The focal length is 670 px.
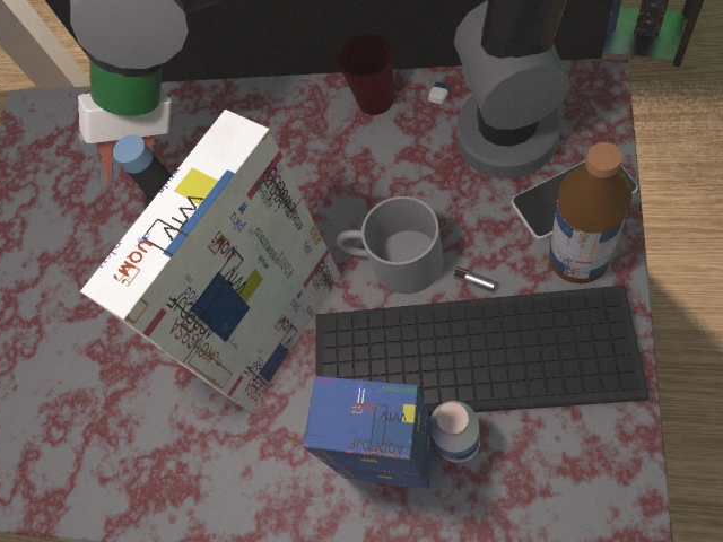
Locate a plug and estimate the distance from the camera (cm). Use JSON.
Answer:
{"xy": [438, 93], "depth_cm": 92.3}

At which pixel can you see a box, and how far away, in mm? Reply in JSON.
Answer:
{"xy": [221, 263], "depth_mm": 602}

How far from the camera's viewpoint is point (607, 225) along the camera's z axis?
26.02 inches

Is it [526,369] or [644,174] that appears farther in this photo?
[644,174]

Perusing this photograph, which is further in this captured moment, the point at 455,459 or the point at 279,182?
the point at 455,459

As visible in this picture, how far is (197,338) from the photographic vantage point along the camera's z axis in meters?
0.621

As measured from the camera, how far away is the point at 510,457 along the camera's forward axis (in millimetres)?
718

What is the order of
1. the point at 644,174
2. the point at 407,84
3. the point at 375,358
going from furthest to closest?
1. the point at 644,174
2. the point at 407,84
3. the point at 375,358

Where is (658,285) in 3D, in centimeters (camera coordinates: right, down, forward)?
(67.4, 3.2, 153.9)

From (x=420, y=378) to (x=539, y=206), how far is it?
10.30 inches

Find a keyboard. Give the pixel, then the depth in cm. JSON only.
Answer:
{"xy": [494, 349], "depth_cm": 75.6}

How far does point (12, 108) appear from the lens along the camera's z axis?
1.075m

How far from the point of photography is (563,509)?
687 mm

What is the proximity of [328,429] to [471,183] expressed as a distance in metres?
0.420

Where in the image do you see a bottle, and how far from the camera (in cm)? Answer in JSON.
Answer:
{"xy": [590, 216], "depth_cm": 65.3}

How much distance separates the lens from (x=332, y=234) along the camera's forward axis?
0.872 meters

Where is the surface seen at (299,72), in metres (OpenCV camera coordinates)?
(-0.120, -0.386, 1.310)

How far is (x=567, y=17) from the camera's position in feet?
3.699

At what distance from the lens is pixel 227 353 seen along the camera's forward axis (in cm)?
68.4

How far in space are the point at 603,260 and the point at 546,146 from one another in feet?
0.569

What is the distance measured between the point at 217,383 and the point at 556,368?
0.362 m
